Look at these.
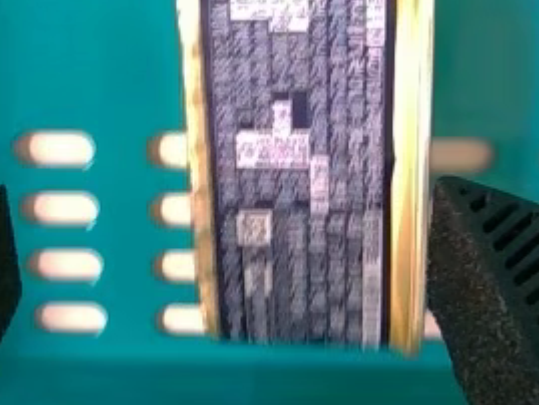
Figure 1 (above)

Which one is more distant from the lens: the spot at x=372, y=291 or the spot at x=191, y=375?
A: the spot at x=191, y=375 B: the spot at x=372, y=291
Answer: A
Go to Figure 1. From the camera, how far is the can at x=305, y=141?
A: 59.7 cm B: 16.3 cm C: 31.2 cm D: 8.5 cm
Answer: B
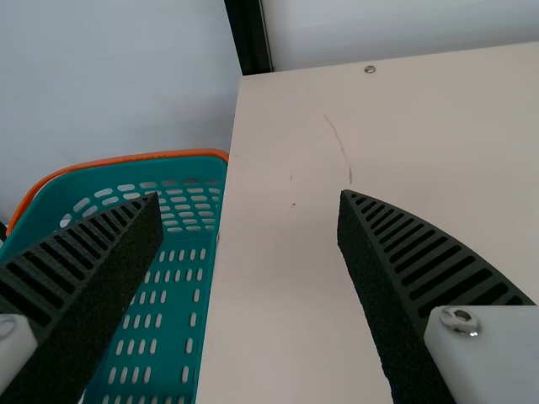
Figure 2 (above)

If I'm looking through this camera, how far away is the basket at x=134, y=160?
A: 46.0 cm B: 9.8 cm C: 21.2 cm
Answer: A
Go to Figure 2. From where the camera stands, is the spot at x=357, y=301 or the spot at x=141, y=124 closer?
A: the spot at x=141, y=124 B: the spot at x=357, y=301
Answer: B
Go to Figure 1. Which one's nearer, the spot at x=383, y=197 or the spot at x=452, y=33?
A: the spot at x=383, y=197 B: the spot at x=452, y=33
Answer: A
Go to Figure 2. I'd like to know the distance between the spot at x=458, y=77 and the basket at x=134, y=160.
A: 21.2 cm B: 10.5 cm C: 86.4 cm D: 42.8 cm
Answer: D
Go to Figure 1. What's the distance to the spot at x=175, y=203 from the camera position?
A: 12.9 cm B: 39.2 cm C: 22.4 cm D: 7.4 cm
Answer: C
